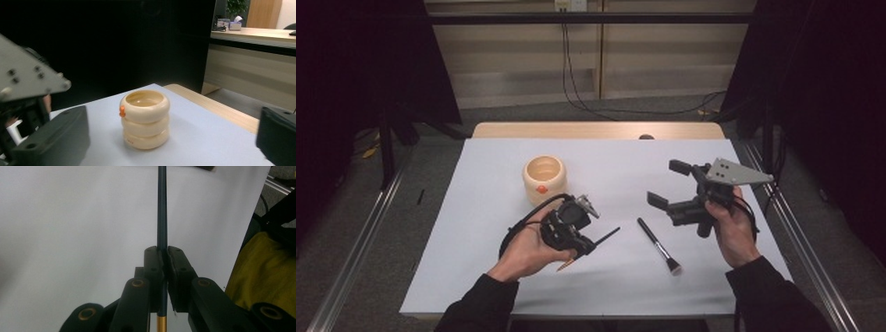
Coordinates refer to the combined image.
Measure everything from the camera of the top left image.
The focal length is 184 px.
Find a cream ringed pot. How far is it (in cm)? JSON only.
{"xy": [145, 117], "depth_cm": 33.5}
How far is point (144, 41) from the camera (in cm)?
102.8
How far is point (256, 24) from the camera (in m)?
2.190
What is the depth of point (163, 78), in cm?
122.0
